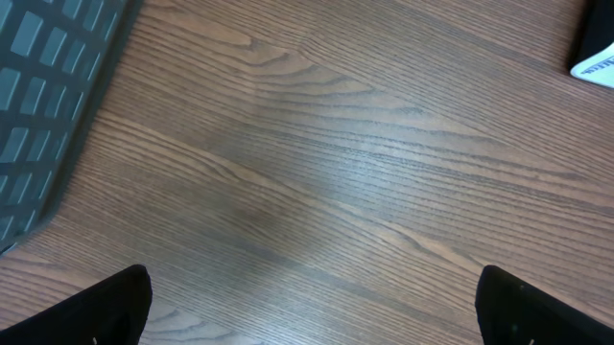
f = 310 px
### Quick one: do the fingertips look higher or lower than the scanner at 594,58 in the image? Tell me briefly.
The fingertips are lower in the image.

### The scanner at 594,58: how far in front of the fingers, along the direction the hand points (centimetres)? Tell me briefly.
Around 23.2 cm forward.

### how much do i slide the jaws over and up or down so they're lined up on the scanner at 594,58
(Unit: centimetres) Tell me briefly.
26.4 cm right and 4.2 cm up in the gripper's frame.

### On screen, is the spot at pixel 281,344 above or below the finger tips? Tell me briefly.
The spot at pixel 281,344 appears below the finger tips in the frame.

